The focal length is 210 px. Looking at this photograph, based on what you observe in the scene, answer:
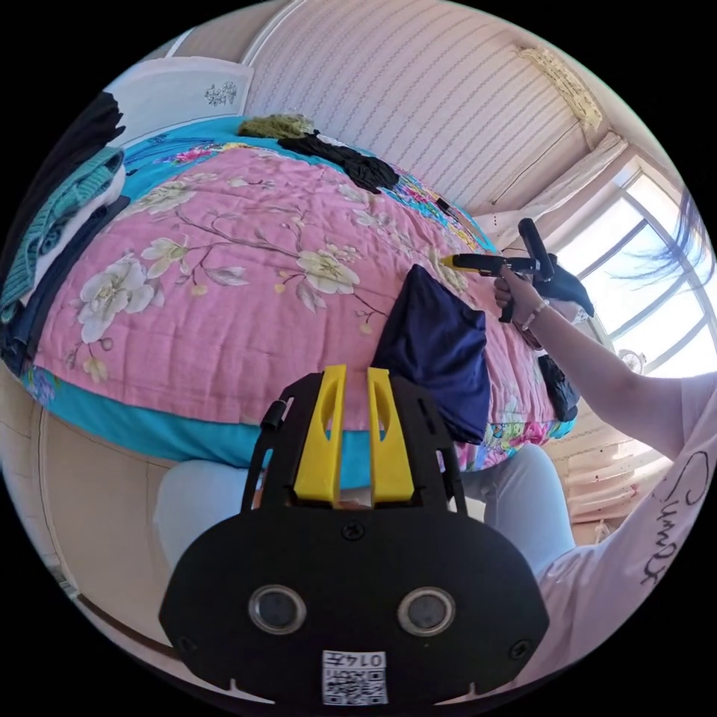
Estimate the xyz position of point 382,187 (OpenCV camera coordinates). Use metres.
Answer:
(0.090, -0.788, 0.732)

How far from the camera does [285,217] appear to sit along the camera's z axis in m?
0.327

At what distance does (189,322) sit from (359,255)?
1.048 feet

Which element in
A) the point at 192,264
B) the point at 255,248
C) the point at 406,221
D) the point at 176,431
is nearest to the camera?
the point at 176,431

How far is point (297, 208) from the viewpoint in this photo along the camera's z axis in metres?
0.362

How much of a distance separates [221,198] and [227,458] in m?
0.472

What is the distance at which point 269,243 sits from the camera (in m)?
0.283

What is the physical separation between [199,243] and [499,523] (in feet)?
2.508

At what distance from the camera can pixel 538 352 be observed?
0.725 m

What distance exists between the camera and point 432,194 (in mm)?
1254

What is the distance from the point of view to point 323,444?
0.075 m

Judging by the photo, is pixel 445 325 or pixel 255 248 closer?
pixel 255 248

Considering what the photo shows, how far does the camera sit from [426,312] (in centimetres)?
39.9

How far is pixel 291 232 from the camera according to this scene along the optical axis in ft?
1.029

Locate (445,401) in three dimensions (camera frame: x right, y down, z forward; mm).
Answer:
(137, 57, 326)

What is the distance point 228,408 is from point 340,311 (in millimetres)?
196

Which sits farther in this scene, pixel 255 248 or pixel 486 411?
pixel 486 411
